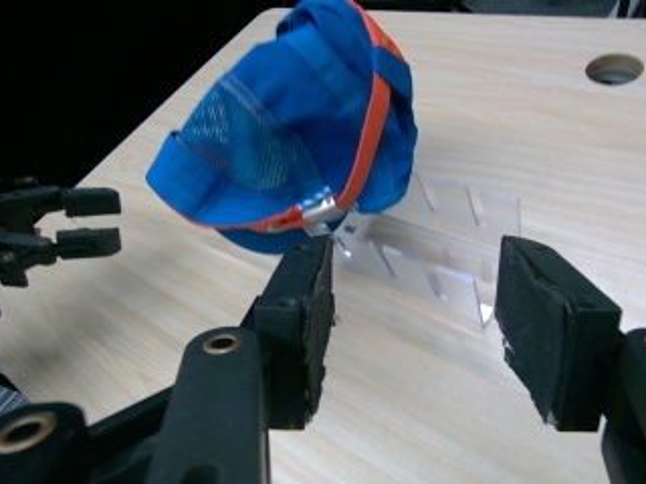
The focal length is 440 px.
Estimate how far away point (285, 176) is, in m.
0.24
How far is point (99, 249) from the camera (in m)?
0.33
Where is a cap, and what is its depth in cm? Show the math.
Location: (293, 130)
Edge pixels: (217, 228), (398, 52)
Size in pixels = √((398 - 217)² + (228 - 52)²) = 252 px
Real size ≈ 14.8 cm
Distance from the camera = focal length · real size / size in pixels = 440 · 14.8 / 252 = 25.8 cm
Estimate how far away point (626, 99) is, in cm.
38.3
